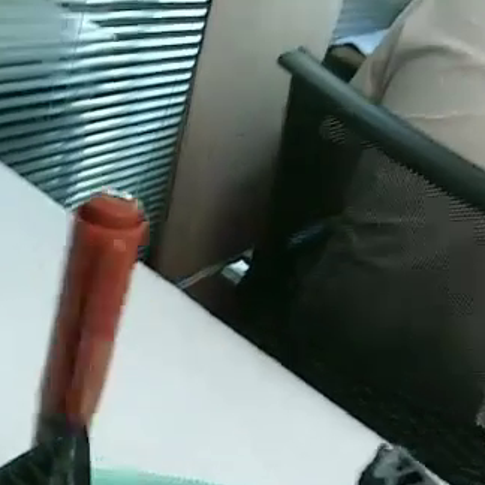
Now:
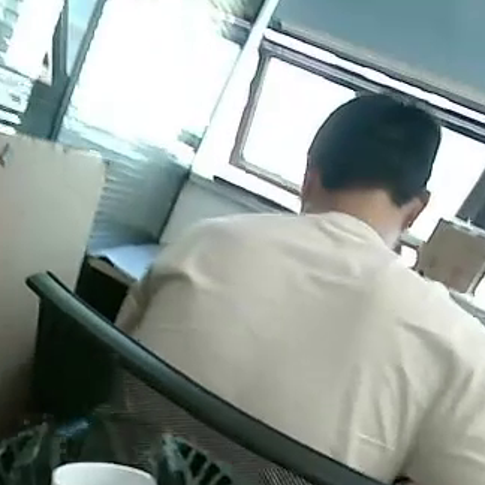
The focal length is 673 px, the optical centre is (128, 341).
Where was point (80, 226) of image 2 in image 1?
[328, 2]
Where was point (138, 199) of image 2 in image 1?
out of view
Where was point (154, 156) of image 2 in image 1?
out of view
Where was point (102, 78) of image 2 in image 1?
out of view
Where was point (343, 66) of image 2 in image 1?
out of view
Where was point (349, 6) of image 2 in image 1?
out of view
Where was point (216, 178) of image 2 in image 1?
out of view
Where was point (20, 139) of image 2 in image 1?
out of view
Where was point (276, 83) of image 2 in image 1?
out of view
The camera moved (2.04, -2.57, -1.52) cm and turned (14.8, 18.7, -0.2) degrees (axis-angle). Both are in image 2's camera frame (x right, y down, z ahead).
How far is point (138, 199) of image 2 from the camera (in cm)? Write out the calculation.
Match in image 1: out of view, so can't triangulate
Depth: about 172.7 cm
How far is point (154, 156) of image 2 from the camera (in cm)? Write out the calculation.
Match in image 1: out of view, so can't triangulate
Depth: about 167.6 cm
